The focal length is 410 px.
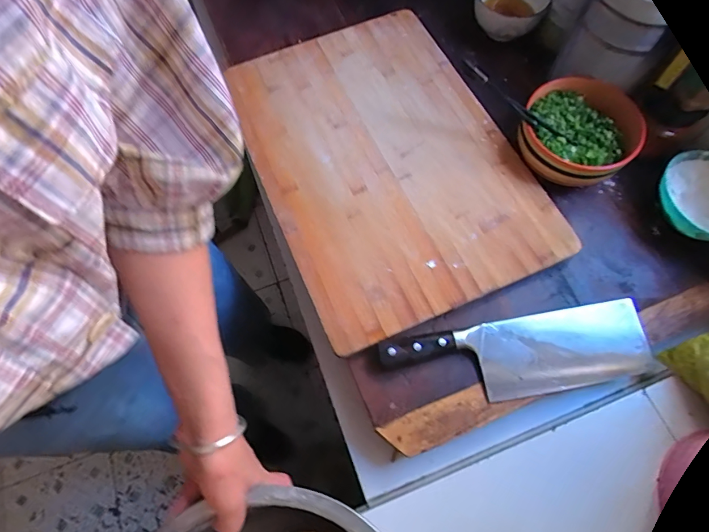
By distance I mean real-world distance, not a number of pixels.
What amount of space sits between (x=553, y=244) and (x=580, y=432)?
0.738 ft

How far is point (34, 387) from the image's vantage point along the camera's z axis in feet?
0.744

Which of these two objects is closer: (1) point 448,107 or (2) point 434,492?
(2) point 434,492

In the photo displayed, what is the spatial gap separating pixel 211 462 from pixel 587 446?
403 mm

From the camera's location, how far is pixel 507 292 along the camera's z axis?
1.739ft

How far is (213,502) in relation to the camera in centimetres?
32.9

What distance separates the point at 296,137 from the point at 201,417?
0.410m

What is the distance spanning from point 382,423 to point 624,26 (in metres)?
0.573

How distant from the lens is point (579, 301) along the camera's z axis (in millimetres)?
513

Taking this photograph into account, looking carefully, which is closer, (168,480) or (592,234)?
(592,234)

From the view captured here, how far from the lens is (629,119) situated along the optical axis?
56.1 centimetres

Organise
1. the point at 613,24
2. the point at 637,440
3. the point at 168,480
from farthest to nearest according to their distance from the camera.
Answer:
the point at 168,480 → the point at 613,24 → the point at 637,440

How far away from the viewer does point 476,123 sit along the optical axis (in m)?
0.606

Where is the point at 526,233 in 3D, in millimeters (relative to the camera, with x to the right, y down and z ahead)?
(226, -43, 535)

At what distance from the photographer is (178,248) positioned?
1.002 ft

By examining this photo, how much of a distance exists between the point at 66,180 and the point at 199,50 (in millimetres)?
126

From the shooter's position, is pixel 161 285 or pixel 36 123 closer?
pixel 36 123

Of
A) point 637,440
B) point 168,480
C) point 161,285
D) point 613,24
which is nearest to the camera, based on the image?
point 161,285

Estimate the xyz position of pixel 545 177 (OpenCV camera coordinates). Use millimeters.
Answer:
(266, -123, 566)

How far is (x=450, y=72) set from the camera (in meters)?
0.635

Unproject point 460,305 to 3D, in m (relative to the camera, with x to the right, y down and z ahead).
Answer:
(0.131, 0.049, 0.500)

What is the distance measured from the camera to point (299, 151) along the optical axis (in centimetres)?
58.4

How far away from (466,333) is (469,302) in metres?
0.041
